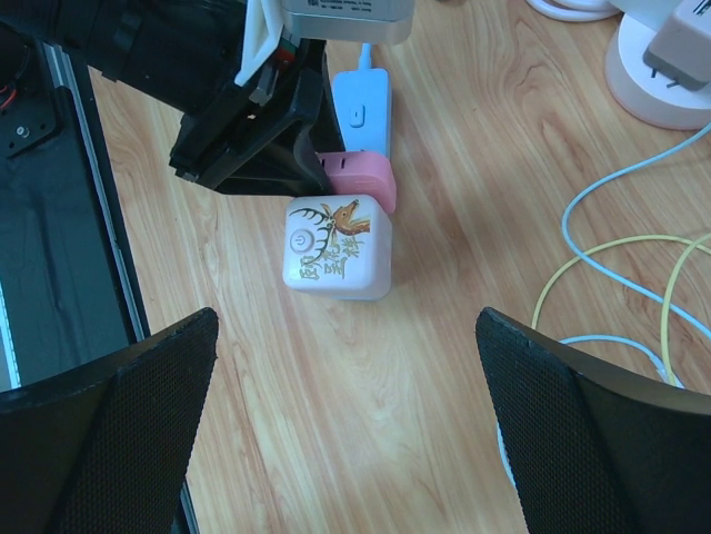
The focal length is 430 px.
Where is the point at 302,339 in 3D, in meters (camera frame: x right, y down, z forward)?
(-0.037, 0.058, 0.333)

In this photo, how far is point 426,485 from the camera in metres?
0.295

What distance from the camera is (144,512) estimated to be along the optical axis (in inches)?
3.86

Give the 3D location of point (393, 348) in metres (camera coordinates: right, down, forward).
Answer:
(0.031, 0.061, 0.314)

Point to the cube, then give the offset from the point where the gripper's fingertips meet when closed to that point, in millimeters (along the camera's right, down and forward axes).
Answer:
(337, 247), offset (-7, -30, 97)

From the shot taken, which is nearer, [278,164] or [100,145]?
[278,164]

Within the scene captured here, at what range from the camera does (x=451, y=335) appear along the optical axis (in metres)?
0.306

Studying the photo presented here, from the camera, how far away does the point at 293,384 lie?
12.96 inches

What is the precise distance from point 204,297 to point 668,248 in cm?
34.2

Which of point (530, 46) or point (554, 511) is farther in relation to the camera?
point (530, 46)

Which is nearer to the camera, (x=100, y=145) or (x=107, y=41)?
(x=107, y=41)

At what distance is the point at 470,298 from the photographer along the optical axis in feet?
1.004

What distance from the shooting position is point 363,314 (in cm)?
32.4

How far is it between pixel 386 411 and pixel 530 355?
21.8cm

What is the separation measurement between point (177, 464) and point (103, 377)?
0.042 meters

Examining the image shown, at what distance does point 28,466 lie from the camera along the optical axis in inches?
2.48

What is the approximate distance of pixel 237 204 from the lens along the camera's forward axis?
364mm

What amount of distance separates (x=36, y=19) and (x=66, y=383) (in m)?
0.142
